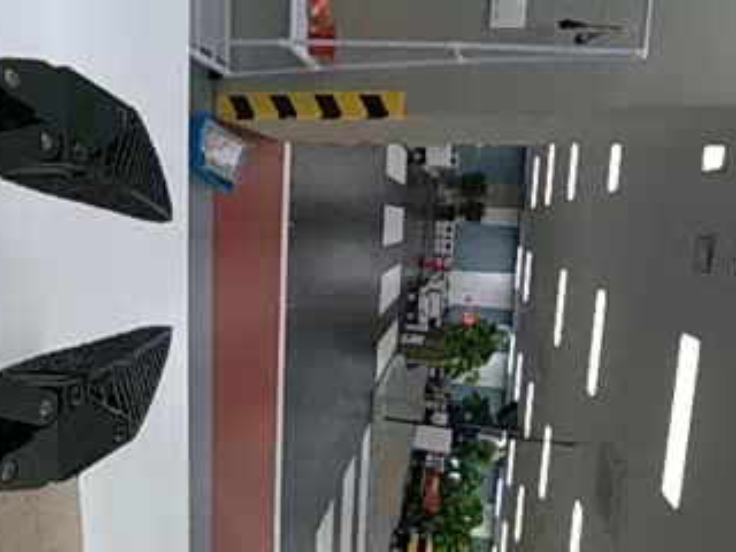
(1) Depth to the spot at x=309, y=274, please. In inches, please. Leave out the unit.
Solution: 144.3
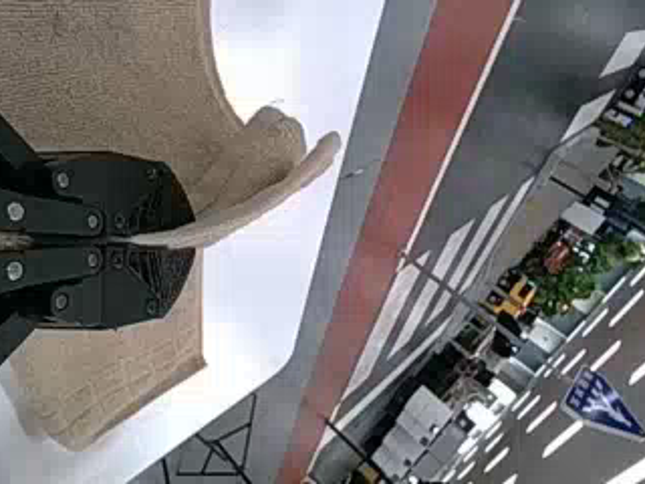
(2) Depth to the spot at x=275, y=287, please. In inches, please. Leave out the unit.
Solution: 23.3
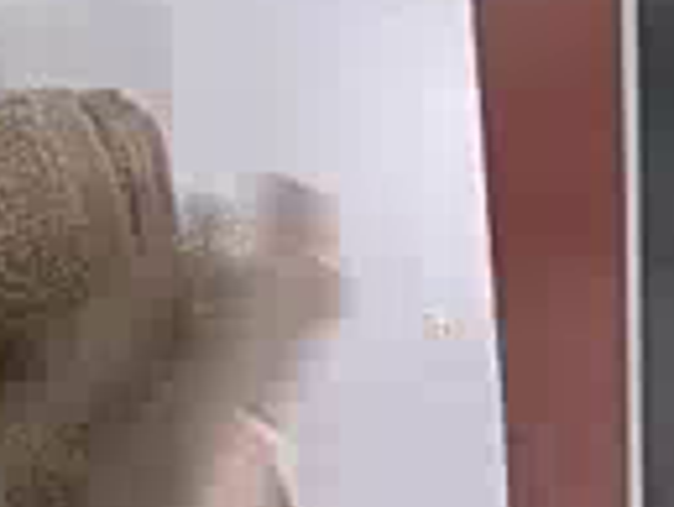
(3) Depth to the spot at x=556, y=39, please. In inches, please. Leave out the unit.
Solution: 103.4
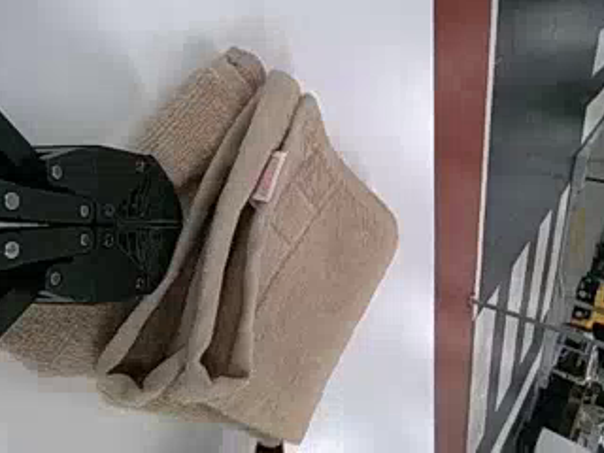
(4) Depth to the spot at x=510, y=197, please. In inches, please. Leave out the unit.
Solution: 143.7
